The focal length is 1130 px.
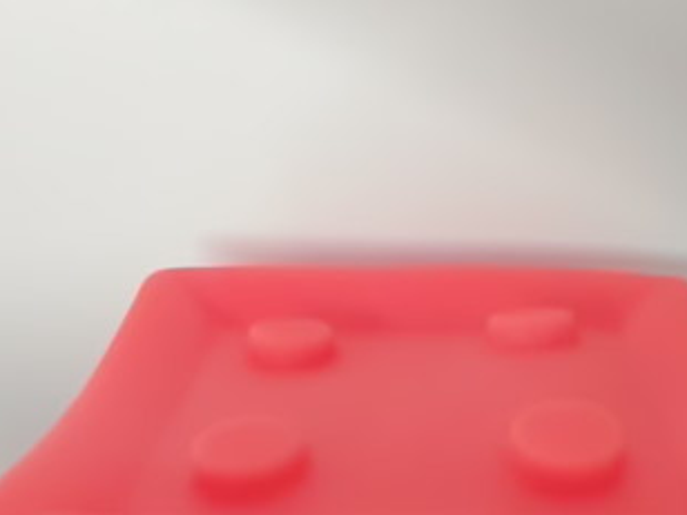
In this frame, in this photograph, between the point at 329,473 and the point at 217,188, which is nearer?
the point at 329,473

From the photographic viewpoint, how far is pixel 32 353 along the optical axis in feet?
0.43

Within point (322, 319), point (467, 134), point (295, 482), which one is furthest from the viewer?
point (467, 134)

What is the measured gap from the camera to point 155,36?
12.0cm

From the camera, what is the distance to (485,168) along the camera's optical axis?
121mm

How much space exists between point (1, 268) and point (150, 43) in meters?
0.03

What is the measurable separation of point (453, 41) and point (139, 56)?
0.108 feet

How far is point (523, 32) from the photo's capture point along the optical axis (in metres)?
0.12

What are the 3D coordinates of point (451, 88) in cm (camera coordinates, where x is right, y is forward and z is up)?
(1.1, 11.8, 1.8)

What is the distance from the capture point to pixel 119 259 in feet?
0.42

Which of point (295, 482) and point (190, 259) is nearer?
point (295, 482)

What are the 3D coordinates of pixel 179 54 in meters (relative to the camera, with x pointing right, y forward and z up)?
(-0.017, 0.120, 0.021)

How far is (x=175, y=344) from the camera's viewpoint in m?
0.09

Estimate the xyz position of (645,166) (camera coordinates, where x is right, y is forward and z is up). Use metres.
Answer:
(0.032, 0.119, 0.010)

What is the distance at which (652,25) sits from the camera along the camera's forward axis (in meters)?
0.12

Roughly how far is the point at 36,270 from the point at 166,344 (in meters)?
0.04

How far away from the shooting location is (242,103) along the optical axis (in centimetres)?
12.1

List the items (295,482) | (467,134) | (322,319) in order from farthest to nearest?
(467,134), (322,319), (295,482)

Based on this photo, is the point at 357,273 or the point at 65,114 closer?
the point at 357,273

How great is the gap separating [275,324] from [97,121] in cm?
4.2

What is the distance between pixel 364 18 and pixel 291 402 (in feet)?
0.16

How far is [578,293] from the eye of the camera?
10.0 centimetres

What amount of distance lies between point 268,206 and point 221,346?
3.2 cm
